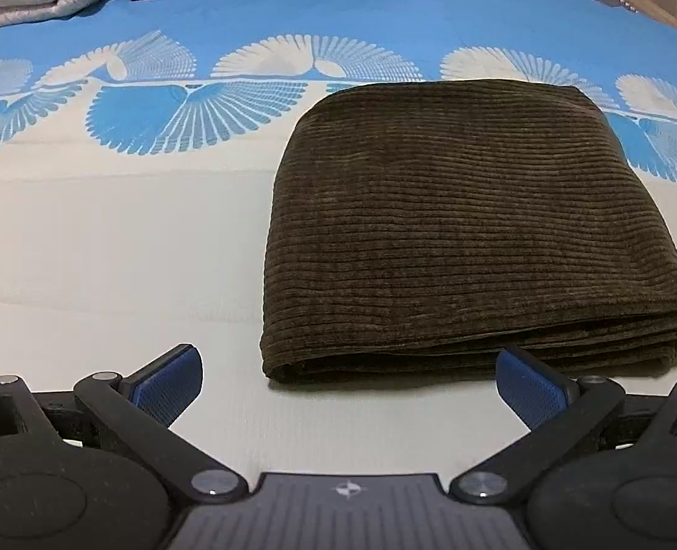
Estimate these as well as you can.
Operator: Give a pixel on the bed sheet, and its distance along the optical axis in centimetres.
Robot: [60, 260], 33.3 centimetres
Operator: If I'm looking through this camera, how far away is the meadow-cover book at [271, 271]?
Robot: I'd need a view that shows the meadow-cover book, and this one doesn't.
